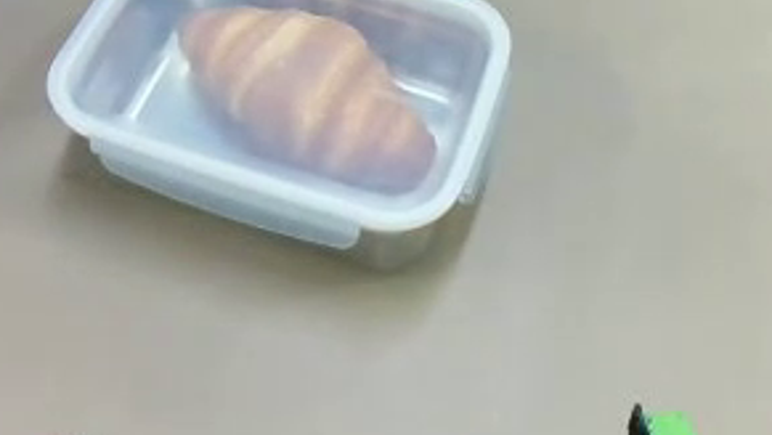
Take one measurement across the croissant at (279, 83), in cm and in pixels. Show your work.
Physical size ≈ 12.0 cm
Edges: (187, 59), (422, 122)
Apparent size = √((422 - 187)² + (122 - 59)²) = 243 px
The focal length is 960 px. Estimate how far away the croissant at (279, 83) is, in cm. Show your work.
Distance = focal length × physical size / apparent size = 960 × 12.0 / 243 = 47.4 cm
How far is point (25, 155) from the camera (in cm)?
46.5
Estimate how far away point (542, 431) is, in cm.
39.4
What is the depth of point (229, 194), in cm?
41.8
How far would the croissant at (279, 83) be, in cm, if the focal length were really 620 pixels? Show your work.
Distance = focal length × physical size / apparent size = 620 × 12.0 / 243 = 30.6 cm
